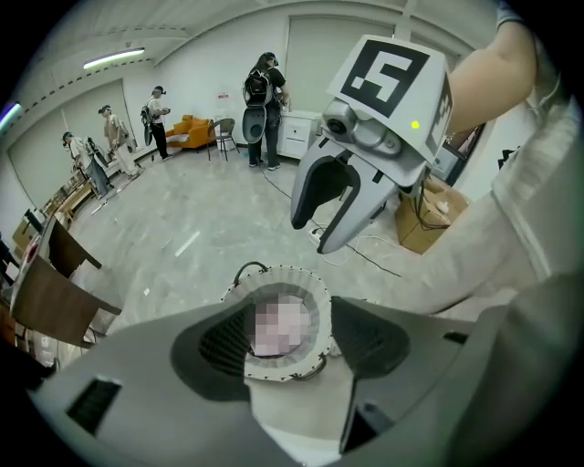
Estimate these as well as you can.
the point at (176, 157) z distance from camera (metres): 2.32
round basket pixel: (276, 272)
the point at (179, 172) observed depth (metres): 1.84
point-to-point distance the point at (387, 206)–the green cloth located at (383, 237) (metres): not in the image
